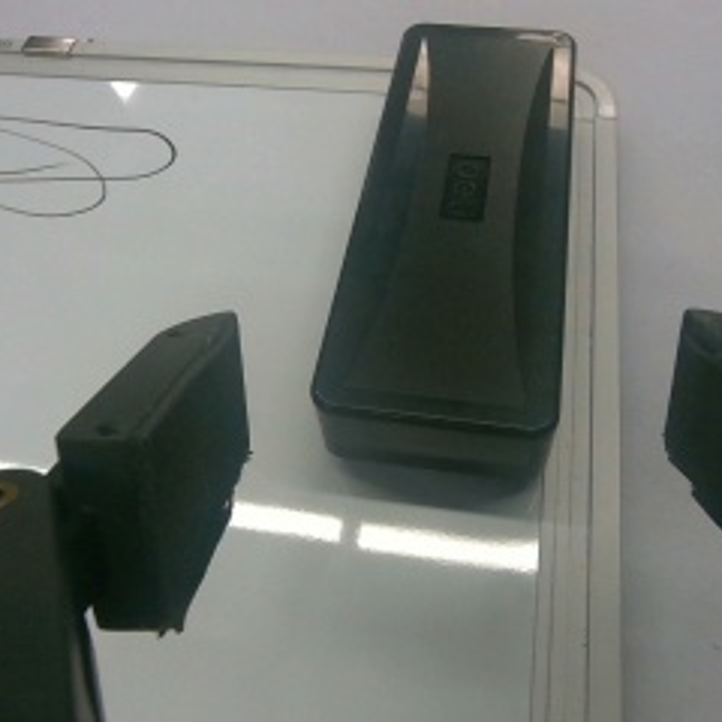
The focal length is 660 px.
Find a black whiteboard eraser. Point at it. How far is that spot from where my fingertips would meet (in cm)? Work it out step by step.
Where the fingertips would meet: at (462, 398), depth ≈ 11.2 cm
Black whiteboard eraser: at (437, 386), depth ≈ 13.2 cm
Ahead = object depth − fingertip depth = 13.2 − 11.2 = 2.0 cm
Right of the fingertips ≈ -0.3 cm
Down from the fingertips ≈ -0.1 cm
Distance = √(ahead² + right² + down²) = √(2.0² + (-0.3)² + (-0.1)²) = 2.0 cm
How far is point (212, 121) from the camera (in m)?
0.22
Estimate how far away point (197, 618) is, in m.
0.14
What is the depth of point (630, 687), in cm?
13.6
